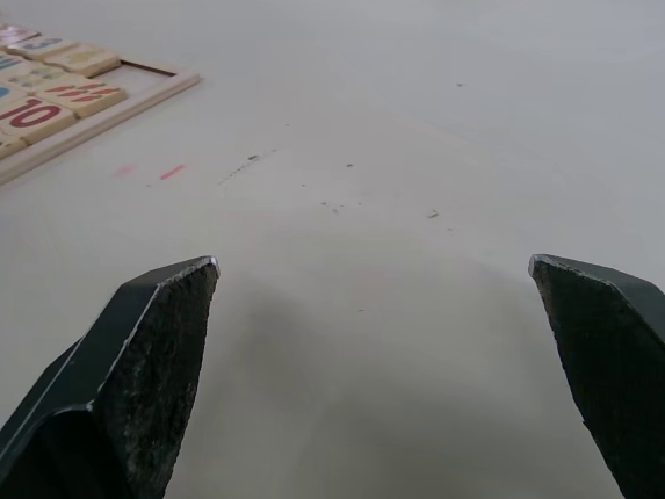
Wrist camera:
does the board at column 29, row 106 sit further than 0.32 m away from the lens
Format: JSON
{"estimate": false}
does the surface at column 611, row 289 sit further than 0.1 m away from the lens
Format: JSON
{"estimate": false}
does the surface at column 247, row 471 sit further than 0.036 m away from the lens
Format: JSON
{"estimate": true}
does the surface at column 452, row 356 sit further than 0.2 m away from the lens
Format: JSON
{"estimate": false}
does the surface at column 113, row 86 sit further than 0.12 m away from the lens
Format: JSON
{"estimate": true}
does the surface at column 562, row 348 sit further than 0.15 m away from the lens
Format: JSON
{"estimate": false}
